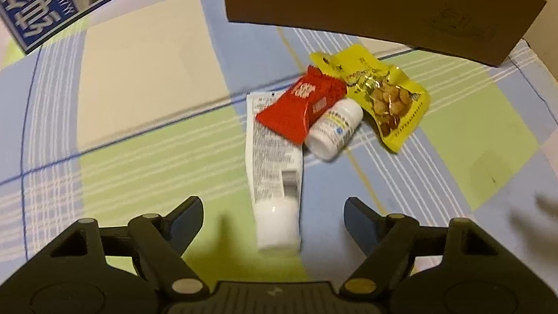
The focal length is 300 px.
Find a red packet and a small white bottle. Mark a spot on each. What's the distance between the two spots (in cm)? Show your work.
Red packet: at (300, 108), depth ≈ 21.0 cm
Small white bottle: at (335, 126), depth ≈ 21.1 cm
Offset across the image ≈ 2.9 cm
Depth offset = 21.1 - 21.0 = 0.1 cm
Total distance = √(offset across the image² + depth offset²) = √(2.9² + 0.1²) = 2.9 cm
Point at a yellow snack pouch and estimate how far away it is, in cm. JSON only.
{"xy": [385, 92], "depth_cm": 24.0}
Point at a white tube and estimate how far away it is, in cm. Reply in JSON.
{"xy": [272, 172], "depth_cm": 20.1}
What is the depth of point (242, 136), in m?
0.234
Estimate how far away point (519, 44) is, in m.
0.323
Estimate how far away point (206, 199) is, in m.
0.208
